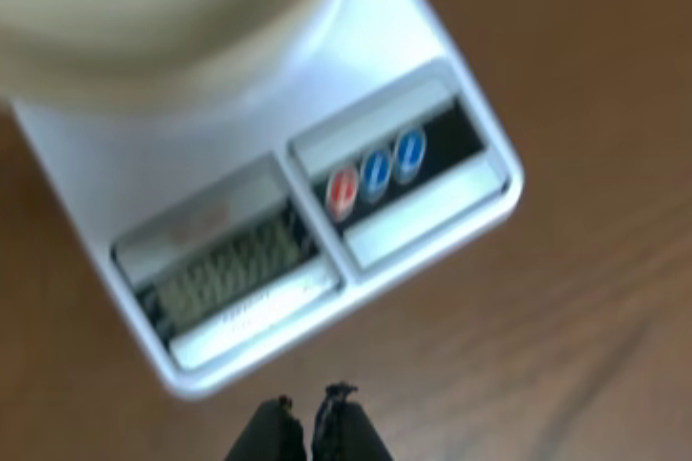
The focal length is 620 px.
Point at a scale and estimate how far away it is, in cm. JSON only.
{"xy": [260, 210], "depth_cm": 22.2}
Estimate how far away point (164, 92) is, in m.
0.14
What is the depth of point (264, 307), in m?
0.22
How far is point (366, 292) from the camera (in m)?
0.22
